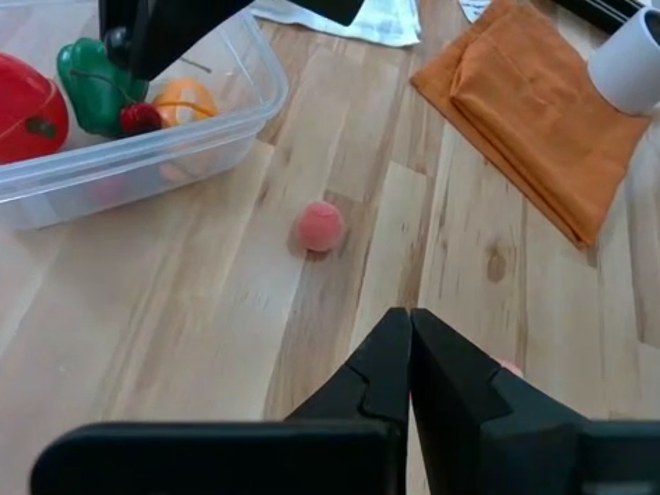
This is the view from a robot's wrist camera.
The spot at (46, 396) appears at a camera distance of 0.24 m.
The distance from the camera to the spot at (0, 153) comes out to 0.25 m.
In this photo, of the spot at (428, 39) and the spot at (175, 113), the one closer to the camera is the spot at (175, 113).
